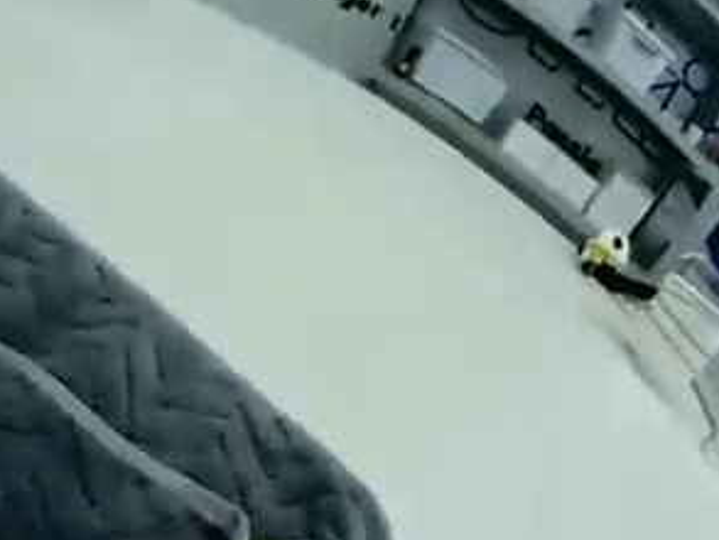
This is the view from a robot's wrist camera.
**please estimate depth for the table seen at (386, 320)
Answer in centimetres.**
About 29.7 centimetres.

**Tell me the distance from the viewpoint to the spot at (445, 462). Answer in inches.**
About 9.0 inches from the camera.

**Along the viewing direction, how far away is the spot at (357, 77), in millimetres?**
The depth is 2599 millimetres.

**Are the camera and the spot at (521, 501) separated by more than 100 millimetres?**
Yes.

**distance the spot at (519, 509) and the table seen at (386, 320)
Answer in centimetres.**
Close to 12.8 centimetres.

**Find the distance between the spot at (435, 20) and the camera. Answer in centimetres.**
I'd say 240.4 centimetres.

